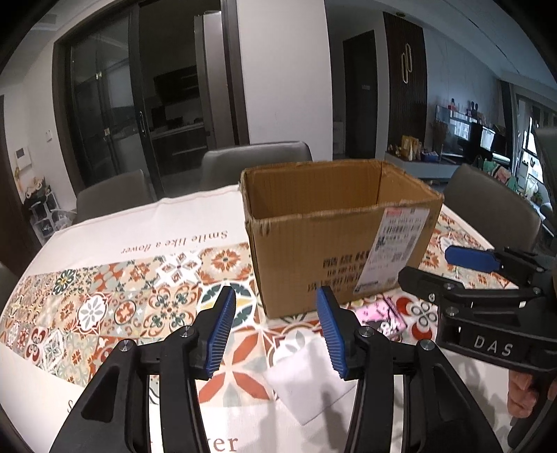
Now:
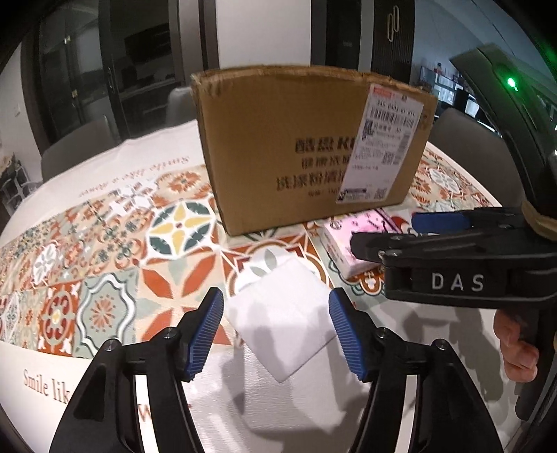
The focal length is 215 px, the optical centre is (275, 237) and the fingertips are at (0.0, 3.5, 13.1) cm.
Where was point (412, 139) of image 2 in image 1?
[418, 238]
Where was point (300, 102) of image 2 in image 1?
[328, 235]
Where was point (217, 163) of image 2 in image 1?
[264, 275]
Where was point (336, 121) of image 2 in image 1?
[355, 241]
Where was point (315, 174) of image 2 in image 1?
[337, 278]
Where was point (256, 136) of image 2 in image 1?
[294, 260]
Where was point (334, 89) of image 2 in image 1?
[355, 220]
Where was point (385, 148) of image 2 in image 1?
[394, 251]
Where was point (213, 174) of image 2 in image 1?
[260, 278]
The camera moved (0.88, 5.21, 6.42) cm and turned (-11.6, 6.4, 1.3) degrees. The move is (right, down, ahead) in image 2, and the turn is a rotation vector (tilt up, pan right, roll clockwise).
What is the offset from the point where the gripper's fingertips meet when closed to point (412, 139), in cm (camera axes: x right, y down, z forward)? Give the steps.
In image 1: (418, 238)
Lens distortion: too large to triangulate
Depth by eye: about 17.2 cm
Right of the camera: about 14.2 cm
Down from the camera: about -10.1 cm
Offset = (right, down, depth) - fingertips = (14.2, -10.1, 17.2) - (0.0, 3.5, 13.1) = (14.2, -13.6, 4.1) cm
Between the fingers? no
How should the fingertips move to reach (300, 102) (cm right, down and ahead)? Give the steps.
In image 1: (328, 235)
Lens distortion: too large to triangulate
Depth by eye: about 12.8 cm
Right of the camera: about 1.7 cm
Down from the camera: about -9.4 cm
Offset = (right, down, depth) - fingertips = (1.7, -9.4, 12.8) - (0.0, 3.5, 13.1) = (1.7, -12.9, -0.3) cm
Between the fingers? no
